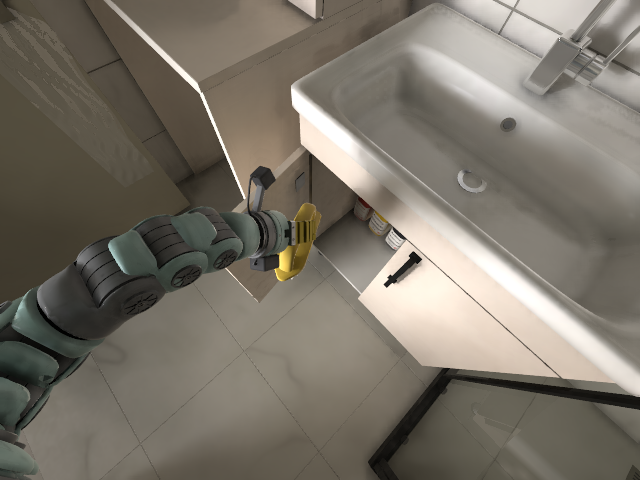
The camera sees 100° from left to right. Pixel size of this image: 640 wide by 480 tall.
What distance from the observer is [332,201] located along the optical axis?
969mm

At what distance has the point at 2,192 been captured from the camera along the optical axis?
0.764 meters

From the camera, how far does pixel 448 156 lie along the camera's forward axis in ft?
1.872

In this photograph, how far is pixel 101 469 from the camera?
913 mm

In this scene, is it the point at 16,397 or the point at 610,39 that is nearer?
the point at 16,397

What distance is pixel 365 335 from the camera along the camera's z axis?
111.5 cm

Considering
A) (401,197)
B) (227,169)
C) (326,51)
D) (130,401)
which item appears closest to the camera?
(401,197)

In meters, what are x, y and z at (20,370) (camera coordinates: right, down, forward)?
(-0.251, 0.109, 0.223)

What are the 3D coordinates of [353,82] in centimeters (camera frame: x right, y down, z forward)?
(6.4, -30.0, 50.8)

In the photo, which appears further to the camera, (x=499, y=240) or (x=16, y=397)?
(x=499, y=240)

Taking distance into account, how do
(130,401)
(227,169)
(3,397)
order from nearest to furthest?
(3,397) < (130,401) < (227,169)

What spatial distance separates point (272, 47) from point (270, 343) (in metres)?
0.990

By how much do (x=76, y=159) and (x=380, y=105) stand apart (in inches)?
36.62

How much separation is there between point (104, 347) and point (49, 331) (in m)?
1.105

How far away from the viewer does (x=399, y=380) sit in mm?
1053

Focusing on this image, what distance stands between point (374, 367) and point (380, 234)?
0.539m

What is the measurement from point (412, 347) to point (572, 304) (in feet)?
2.152

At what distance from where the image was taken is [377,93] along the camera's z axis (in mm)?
568

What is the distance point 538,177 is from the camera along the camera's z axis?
20.47 inches

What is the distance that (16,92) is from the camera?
0.644 metres

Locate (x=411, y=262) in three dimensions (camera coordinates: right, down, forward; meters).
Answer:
(0.181, 0.045, 0.528)

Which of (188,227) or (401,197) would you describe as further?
(401,197)

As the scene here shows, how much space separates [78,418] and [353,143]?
1.341m
